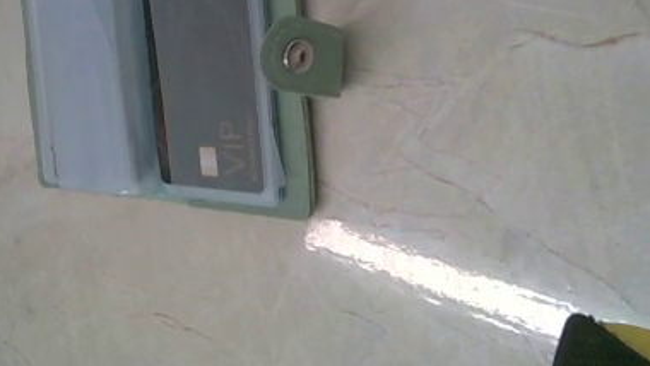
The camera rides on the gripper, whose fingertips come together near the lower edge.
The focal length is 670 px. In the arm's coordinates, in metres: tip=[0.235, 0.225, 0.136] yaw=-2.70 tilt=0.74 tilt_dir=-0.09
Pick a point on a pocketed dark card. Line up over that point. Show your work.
Pocketed dark card: pixel (202, 64)
Where the gripper would land: (516, 190)
Gap right in the picture ~ -0.109 m
Gap up in the picture ~ 0.035 m
Picture right, in the arm's axes = (cos(yaw), sin(yaw)) = (cos(-2.70), sin(-2.70)) = (-0.904, -0.427)
Picture up, in the arm's axes = (-sin(yaw), cos(yaw)) = (0.427, -0.904)
Move = gap right * picture right + gap up * picture up = -0.109 * (-0.904, -0.427) + 0.035 * (0.427, -0.904) = (0.113, 0.015) m
Target = tip + move = (0.235, 0.225) + (0.113, 0.015) = (0.348, 0.240) m
Distance to move = sqrt(0.113**2 + 0.015**2) = 0.114 m
Lined up before the move (within 0.02 m)? 0.114 >= 0.02, so no
